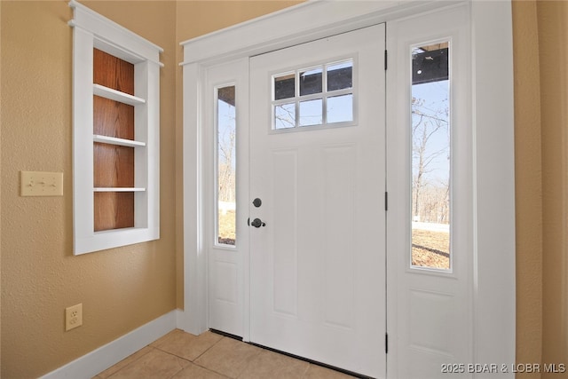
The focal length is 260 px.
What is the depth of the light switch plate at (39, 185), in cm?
132.8
